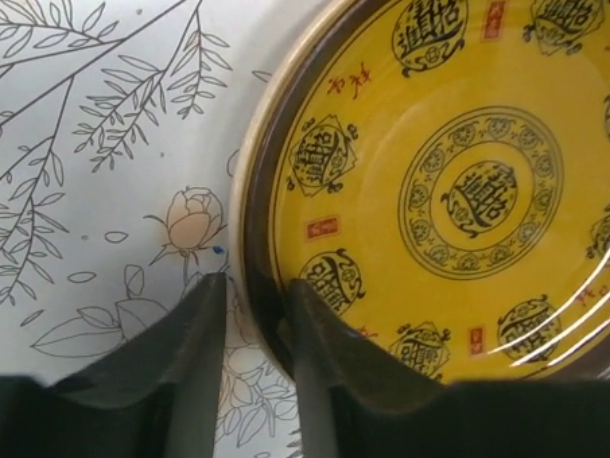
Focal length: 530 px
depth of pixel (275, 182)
From the lens, pixel (275, 182) is about 14.0 cm away.
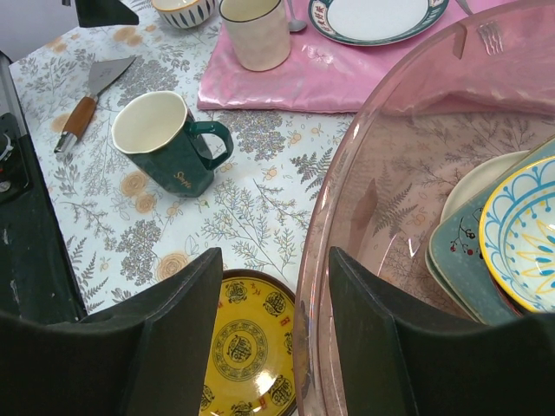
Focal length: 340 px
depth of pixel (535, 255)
From the lens, pixel (535, 255) is about 24.0 cm away.
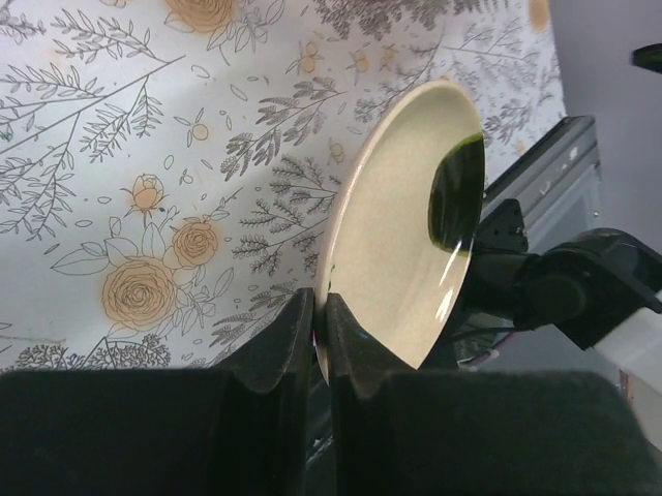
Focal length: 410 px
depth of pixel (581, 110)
From the lens, pixel (581, 110) is about 50.9 cm away.
